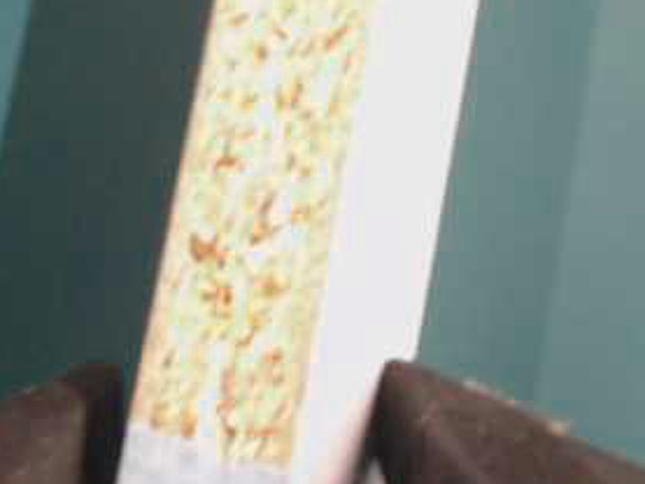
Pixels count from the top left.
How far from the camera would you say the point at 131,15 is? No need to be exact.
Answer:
I'd estimate 21 cm.
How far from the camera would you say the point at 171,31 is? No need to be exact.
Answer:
I'd estimate 21 cm.
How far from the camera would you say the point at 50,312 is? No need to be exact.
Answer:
I'd estimate 20 cm.
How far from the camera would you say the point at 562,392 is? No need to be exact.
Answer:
I'd estimate 19 cm.
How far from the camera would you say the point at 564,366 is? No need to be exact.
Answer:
I'd estimate 19 cm.
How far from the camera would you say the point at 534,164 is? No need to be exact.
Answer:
I'd estimate 20 cm.
